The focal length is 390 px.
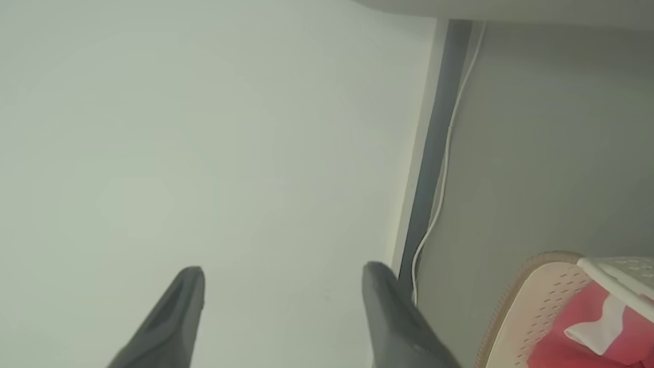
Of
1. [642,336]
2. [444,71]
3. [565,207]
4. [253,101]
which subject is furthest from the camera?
[444,71]

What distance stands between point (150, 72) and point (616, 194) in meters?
0.637

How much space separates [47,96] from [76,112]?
43 millimetres

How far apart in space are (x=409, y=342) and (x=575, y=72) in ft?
1.914

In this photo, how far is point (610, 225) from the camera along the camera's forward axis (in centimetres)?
50.3

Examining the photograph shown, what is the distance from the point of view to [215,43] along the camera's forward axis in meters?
0.606

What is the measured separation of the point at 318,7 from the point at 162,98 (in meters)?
0.278

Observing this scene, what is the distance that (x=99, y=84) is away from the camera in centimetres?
56.4

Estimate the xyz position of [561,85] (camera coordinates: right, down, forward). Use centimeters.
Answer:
(30.8, -12.7, 57.4)

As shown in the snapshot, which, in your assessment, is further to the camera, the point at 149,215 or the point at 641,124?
the point at 149,215

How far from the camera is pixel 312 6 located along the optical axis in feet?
2.105

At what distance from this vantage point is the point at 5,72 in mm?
513

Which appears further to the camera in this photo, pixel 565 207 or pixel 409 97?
pixel 409 97

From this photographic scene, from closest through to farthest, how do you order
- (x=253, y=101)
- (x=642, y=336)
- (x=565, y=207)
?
(x=642, y=336) < (x=565, y=207) < (x=253, y=101)

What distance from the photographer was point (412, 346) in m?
0.077

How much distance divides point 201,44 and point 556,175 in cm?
53.9

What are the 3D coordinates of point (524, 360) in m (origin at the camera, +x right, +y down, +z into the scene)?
(0.250, 0.223, 0.496)

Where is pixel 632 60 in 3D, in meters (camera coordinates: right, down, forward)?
(0.333, -0.134, 0.481)

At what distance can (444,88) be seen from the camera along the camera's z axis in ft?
2.524

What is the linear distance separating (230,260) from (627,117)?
633mm

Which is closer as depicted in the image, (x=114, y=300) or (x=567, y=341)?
(x=567, y=341)

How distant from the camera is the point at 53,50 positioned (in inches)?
20.78

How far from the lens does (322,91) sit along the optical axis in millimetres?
698
